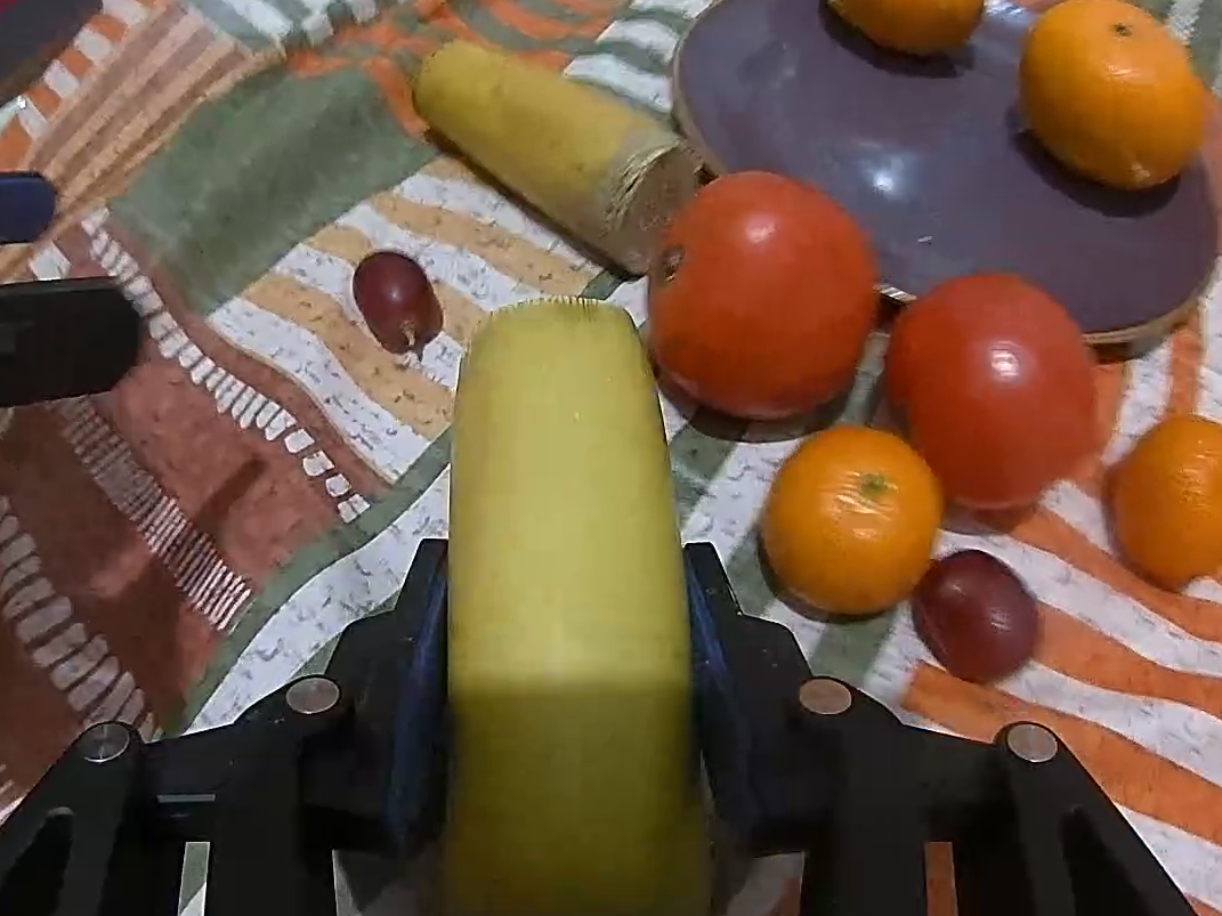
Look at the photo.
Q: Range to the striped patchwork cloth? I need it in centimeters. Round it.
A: 13 cm
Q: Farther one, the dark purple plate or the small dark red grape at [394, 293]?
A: the dark purple plate
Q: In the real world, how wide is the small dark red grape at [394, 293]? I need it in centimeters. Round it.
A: 2 cm
